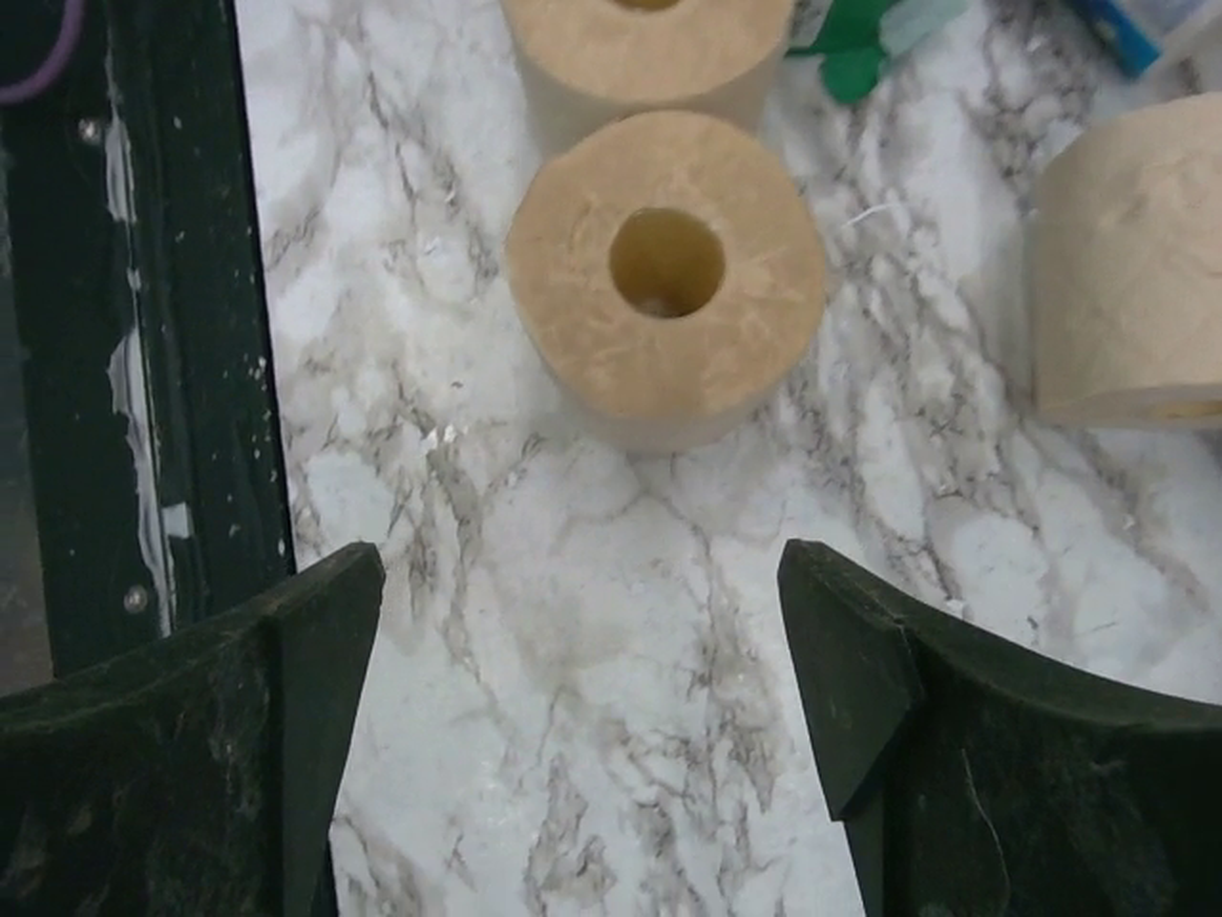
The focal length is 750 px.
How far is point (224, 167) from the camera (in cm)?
37.6
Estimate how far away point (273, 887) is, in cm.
9.9
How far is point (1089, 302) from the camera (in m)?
0.285
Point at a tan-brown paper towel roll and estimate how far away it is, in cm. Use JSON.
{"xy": [663, 247], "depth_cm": 27.4}
